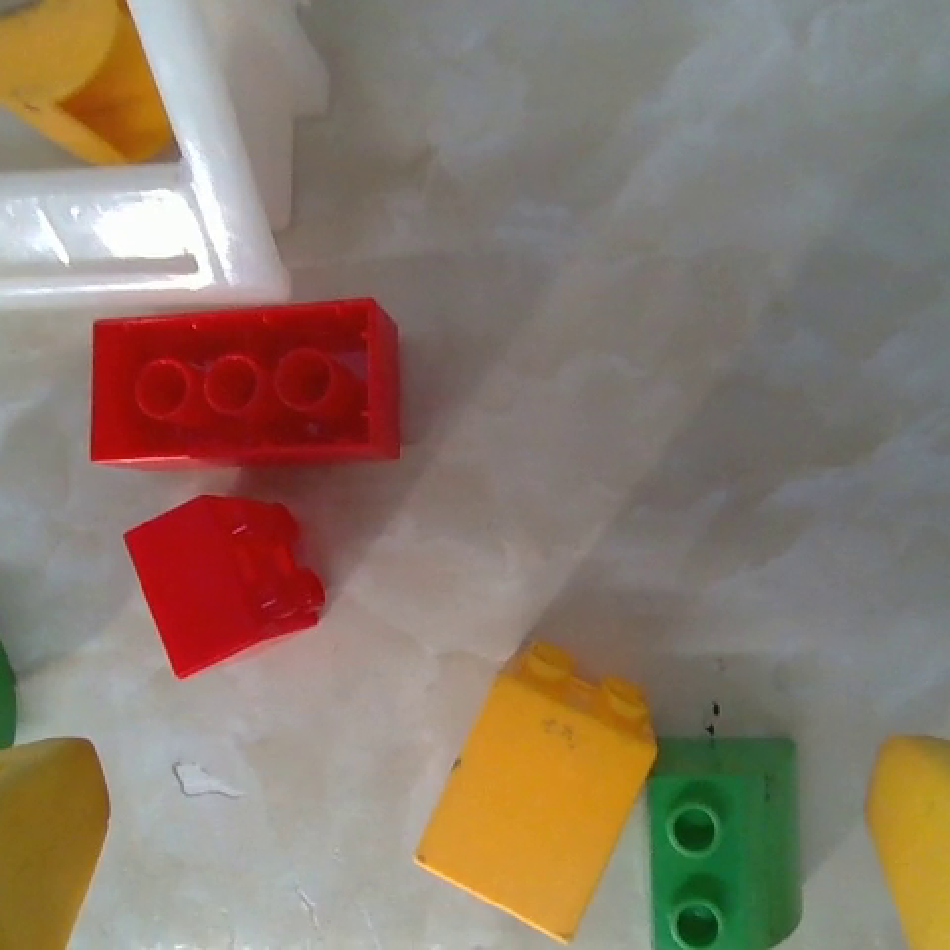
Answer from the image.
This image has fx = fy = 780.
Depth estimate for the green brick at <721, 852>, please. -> About 0.134 m.
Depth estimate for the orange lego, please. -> About 0.138 m.
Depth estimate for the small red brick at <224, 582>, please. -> About 0.151 m.
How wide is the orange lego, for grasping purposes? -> About 0.031 m.
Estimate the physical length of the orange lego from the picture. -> About 0.044 m.
